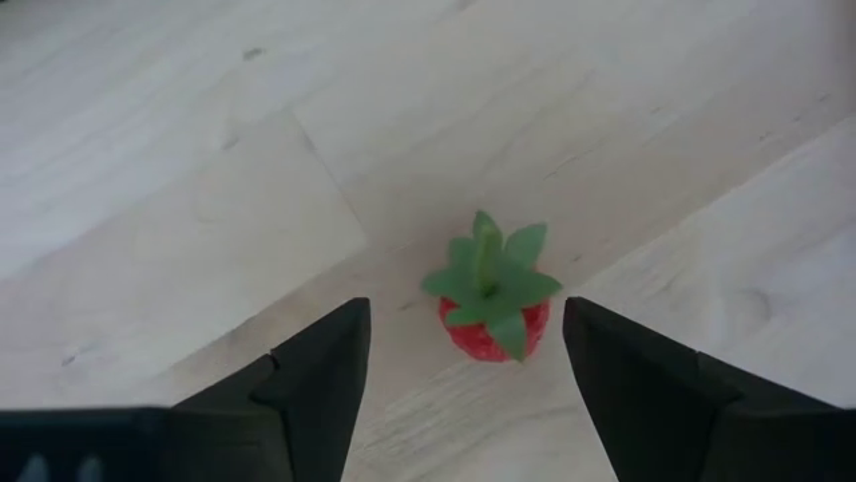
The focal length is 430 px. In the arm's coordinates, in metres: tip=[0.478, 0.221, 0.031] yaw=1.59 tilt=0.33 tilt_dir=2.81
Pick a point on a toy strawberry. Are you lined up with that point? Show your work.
Toy strawberry: pixel (495, 293)
Where the gripper would land: (464, 312)
Gap right in the picture ≈ 0.009 m
Gap up in the picture ≈ 0.005 m
Picture right, in the arm's axes = (cos(yaw), sin(yaw)) = (cos(1.59), sin(1.59)) = (-0.019, 1.000)
Picture up, in the arm's axes = (-sin(yaw), cos(yaw)) = (-1.000, -0.019)
Move = gap right × picture right + gap up × picture up = 0.009 × (-0.019, 1.000) + 0.005 × (-1.000, -0.019) = (-0.005, 0.009) m
Target = tip + move = (0.478, 0.221) + (-0.005, 0.009) = (0.473, 0.230) m
Length of the move = √((-0.005)² + 0.009²) = 0.010 m
Lined up (within 0.02 m)? 0.010 < 0.02, so yes
